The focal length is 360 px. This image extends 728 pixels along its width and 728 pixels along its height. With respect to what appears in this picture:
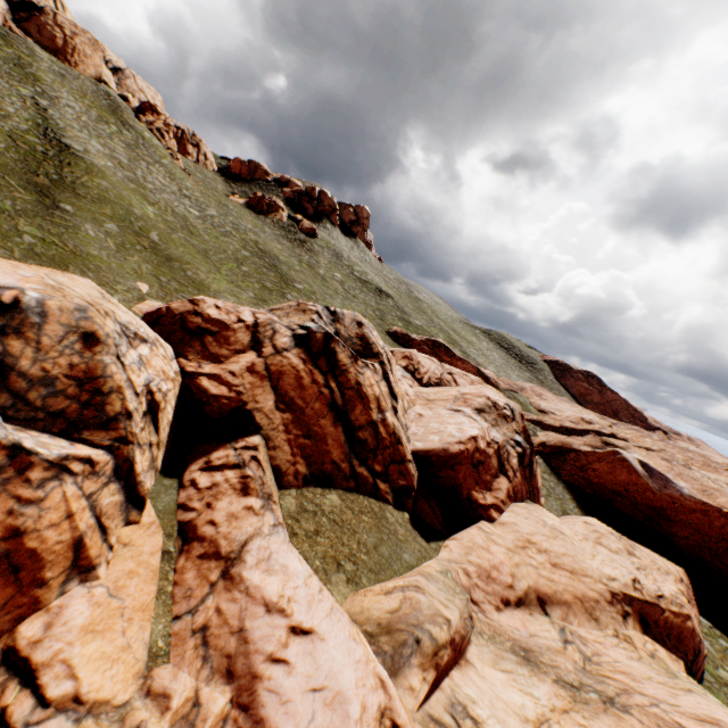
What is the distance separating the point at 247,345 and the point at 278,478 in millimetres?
6949

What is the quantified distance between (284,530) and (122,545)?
5476 millimetres

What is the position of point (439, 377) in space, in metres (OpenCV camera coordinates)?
(7.92, 1.37, 38.12)

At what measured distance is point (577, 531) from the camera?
25422 mm

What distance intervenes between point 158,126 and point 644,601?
2819 inches

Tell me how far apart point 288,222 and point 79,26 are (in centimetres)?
3532

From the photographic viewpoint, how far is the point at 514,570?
19.0 metres

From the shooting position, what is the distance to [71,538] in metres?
9.83

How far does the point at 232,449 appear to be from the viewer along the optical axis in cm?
1590

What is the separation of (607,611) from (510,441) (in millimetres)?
10814

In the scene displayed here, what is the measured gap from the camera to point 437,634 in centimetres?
1227

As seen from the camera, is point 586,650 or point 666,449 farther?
point 666,449

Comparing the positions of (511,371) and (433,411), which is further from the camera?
(511,371)

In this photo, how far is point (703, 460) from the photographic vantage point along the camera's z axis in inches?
2237

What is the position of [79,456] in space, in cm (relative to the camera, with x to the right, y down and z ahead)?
(-791, 257, 1010)

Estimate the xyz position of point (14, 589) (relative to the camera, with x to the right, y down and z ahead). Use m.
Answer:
(-8.34, 5.38, 8.68)

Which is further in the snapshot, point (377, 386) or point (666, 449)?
point (666, 449)

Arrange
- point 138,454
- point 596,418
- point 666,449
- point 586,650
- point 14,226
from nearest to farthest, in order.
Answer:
point 138,454, point 586,650, point 14,226, point 666,449, point 596,418

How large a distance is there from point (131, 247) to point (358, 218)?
57.1 m

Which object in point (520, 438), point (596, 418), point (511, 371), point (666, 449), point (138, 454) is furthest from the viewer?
point (511, 371)

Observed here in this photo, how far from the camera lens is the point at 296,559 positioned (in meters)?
13.6

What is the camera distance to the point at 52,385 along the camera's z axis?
10383 millimetres

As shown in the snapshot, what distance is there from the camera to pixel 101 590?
10211 millimetres
